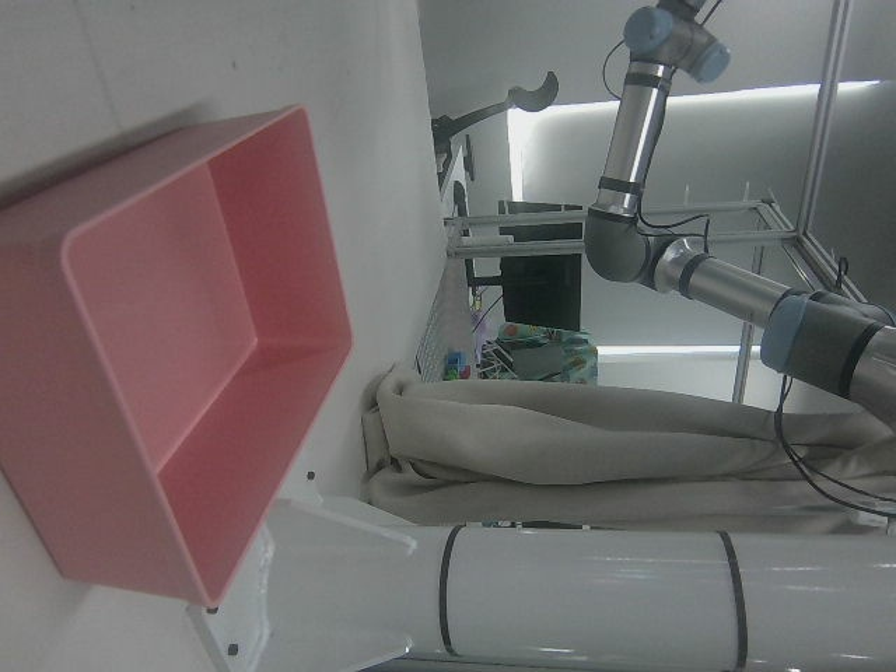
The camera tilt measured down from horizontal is 10 degrees.
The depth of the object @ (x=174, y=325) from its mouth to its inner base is 98mm.
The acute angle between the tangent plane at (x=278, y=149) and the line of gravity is 0 degrees.
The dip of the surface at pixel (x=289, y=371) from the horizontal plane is 88 degrees.
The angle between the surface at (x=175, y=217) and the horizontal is 1 degree.
